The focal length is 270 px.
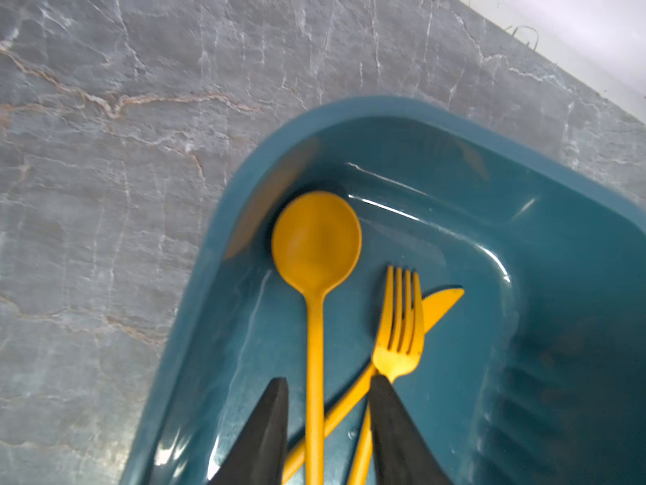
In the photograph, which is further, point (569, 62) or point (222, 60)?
point (569, 62)

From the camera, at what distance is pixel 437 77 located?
0.487ft

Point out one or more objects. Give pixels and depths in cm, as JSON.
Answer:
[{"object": "blue tray", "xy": [585, 235], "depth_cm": 10.0}, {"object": "spoon", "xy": [315, 239], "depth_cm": 12.6}, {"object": "knife", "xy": [441, 302], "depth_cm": 14.3}, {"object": "fork", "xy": [398, 327], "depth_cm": 13.0}]

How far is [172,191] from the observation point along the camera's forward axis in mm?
128

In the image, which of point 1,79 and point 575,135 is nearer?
point 1,79

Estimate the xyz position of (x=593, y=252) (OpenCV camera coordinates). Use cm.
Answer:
(10.3, 0.4, 10.4)

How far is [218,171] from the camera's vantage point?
0.430ft

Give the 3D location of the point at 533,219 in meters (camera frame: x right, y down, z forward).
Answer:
(0.083, -0.009, 0.107)

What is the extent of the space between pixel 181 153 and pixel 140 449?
0.108 m

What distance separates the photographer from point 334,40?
0.456 feet

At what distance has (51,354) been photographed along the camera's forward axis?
0.398 ft

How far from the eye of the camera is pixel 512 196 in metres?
0.100

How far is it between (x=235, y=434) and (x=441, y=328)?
11.2cm

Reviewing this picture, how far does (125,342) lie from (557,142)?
25.2cm

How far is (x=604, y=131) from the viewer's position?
6.56 inches

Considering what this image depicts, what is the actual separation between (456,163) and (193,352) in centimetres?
9.9

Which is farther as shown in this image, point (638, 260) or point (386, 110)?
point (638, 260)

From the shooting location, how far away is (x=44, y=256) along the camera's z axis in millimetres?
120
